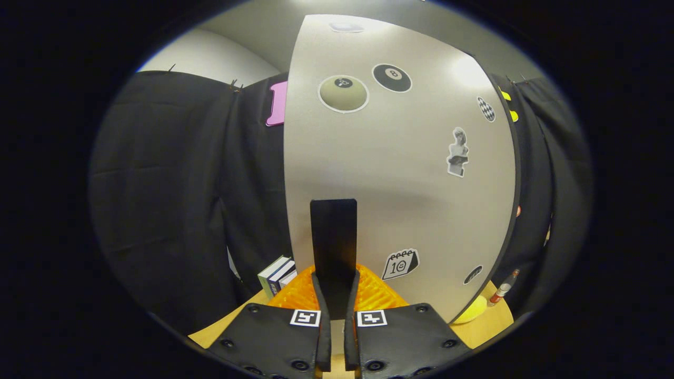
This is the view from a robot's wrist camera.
- The spot at pixel (447, 199) is how far from the camera, in centimetres? No need to be exact.
= 17
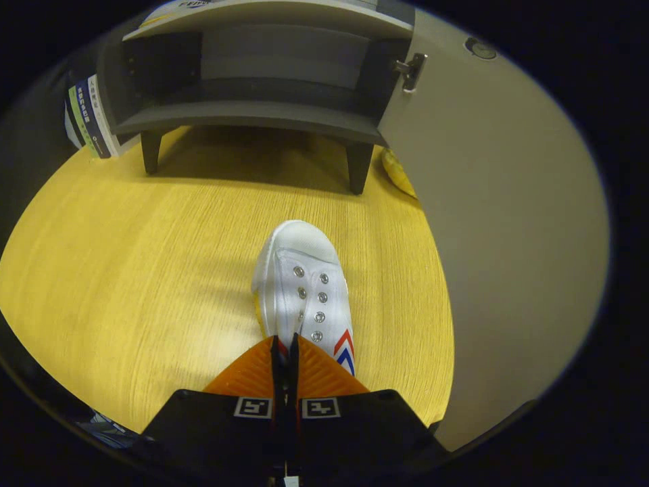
- The yellow wooden tabletop at (135, 270) is how far from the camera, in centimetres? No need to be exact.
= 18
